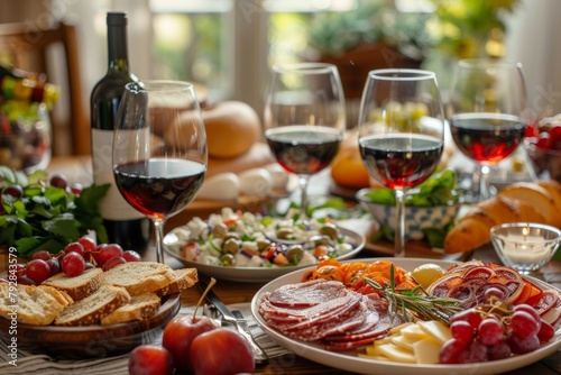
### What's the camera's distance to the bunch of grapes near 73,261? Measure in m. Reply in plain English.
The distance from the camera to the bunch of grapes near 73,261 is 1.32 metres.

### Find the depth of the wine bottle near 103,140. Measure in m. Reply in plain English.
The wine bottle near 103,140 appears at a camera distance of 1.50 metres.

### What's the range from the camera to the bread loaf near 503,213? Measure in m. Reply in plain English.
Judging by eye, the bread loaf near 503,213 is 1.61 metres from the camera.

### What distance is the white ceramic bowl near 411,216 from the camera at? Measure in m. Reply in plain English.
From the lens, the white ceramic bowl near 411,216 is about 1.62 metres away.

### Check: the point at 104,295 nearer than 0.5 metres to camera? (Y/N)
N.

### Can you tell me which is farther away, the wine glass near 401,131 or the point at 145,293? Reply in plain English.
Comparing the point at 145,293 and the wine glass near 401,131, the more distant object is the wine glass near 401,131.

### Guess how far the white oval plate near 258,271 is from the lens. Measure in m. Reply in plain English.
The white oval plate near 258,271 lies at roughly 1.44 metres from the camera.

